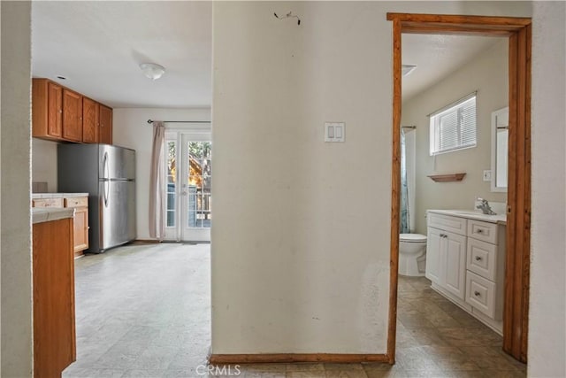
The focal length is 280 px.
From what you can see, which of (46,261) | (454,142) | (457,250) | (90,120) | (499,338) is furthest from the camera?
(90,120)

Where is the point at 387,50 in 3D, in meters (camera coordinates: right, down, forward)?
(0.61, -0.81, 1.64)

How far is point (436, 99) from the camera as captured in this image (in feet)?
11.7

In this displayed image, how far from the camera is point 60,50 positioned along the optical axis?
288 cm

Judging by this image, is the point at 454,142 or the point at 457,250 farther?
the point at 454,142

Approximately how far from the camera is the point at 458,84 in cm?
316

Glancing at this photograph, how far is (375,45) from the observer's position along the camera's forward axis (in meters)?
1.64

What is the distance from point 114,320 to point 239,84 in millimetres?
1991

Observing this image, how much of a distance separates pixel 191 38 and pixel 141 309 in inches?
96.0

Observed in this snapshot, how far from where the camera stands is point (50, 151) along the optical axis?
4.23 metres

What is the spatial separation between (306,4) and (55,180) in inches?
179

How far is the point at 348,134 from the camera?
166 centimetres

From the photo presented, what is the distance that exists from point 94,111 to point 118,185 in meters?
1.28

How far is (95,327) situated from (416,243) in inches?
125

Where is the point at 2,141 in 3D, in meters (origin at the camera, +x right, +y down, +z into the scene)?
(-0.63, -0.11, 0.64)

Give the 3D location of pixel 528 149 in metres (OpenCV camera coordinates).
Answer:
(1.50, -0.24, 1.73)

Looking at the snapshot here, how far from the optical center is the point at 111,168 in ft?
14.6

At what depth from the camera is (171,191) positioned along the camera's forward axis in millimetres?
5234

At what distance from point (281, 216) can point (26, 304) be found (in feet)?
3.74

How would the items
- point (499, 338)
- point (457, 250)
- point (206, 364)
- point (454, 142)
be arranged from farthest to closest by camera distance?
point (454, 142), point (457, 250), point (499, 338), point (206, 364)

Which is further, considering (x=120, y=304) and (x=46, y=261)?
(x=120, y=304)

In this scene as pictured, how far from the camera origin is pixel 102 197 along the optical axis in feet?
14.0
